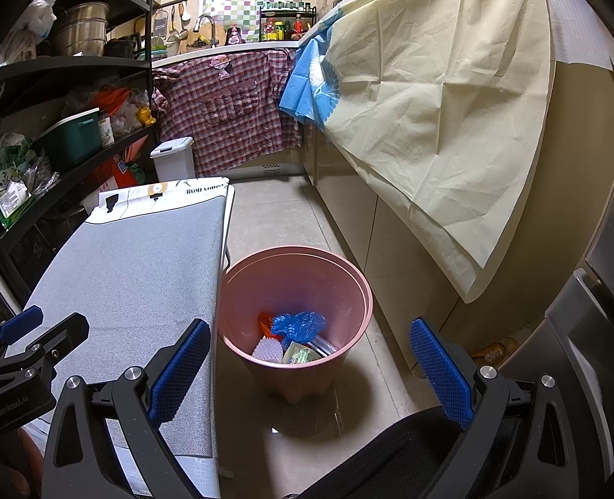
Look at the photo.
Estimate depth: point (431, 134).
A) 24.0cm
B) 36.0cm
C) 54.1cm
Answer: A)
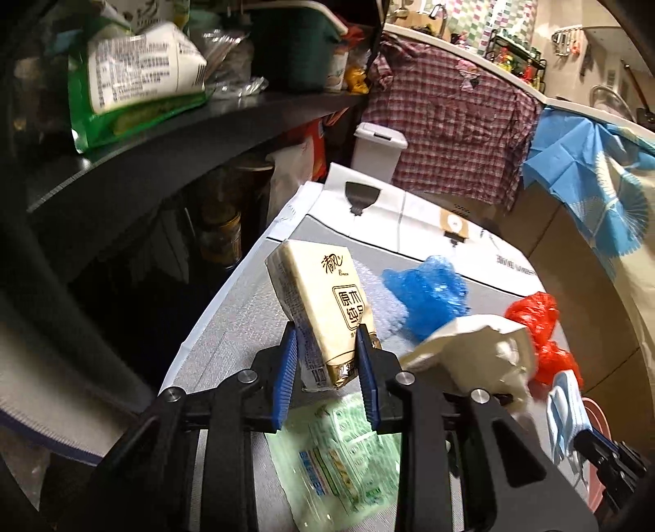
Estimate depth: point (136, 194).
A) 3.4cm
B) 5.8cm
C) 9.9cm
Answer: C)
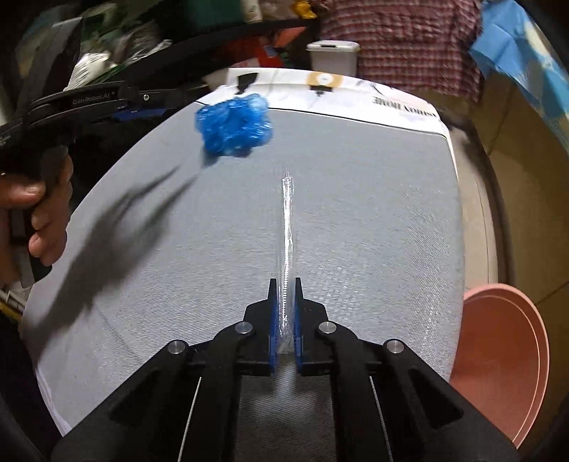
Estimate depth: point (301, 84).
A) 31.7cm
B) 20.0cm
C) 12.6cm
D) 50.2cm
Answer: A)
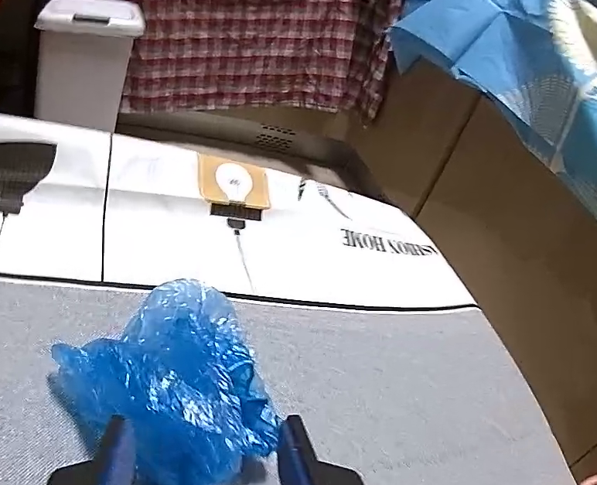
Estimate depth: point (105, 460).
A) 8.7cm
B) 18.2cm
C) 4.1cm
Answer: A)
